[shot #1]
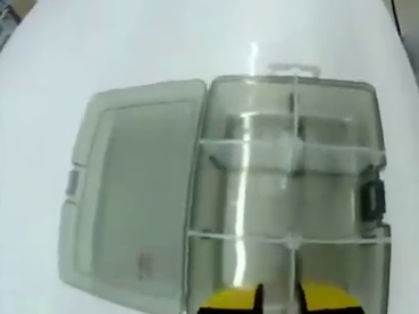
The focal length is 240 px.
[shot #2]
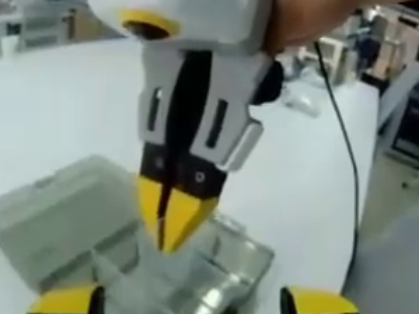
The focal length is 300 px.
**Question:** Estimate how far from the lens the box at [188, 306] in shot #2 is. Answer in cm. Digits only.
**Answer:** 23.6

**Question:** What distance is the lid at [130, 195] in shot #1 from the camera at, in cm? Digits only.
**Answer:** 19.3

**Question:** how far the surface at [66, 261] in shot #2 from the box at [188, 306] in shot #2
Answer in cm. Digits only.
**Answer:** 11.1

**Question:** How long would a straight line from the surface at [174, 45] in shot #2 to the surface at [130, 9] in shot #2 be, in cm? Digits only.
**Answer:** 6.2

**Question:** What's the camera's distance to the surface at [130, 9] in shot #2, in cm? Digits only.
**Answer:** 10.5

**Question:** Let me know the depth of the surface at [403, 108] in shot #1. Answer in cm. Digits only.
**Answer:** 16.9

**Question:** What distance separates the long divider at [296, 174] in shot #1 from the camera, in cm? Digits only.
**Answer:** 17.4

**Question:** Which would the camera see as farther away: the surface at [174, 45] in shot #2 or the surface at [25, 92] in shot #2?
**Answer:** surface at [25, 92] in shot #2

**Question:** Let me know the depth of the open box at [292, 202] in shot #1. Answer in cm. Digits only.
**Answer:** 16.7

